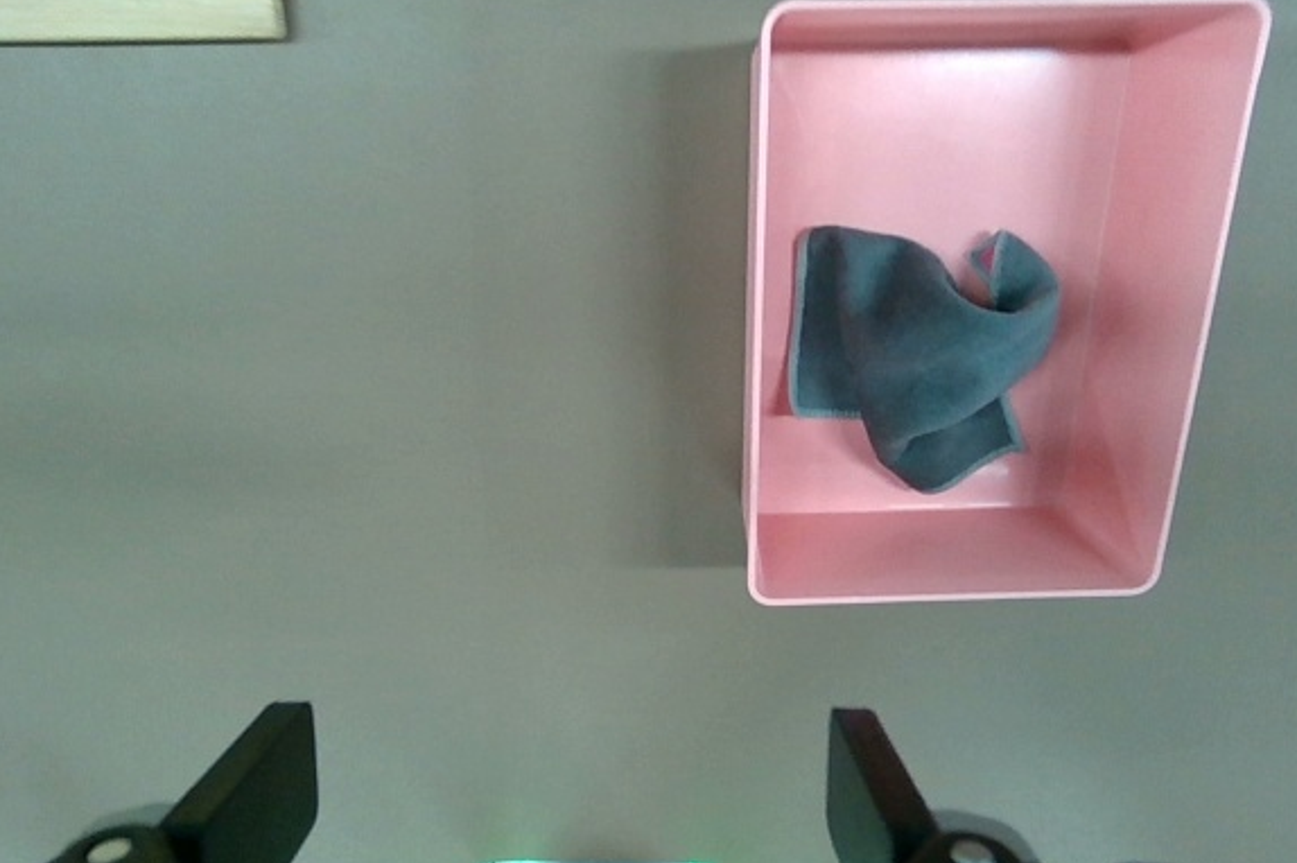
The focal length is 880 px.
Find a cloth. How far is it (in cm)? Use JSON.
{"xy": [916, 349], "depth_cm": 51.7}
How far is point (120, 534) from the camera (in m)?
0.593
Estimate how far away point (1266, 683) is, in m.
0.646
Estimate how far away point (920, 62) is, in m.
0.504
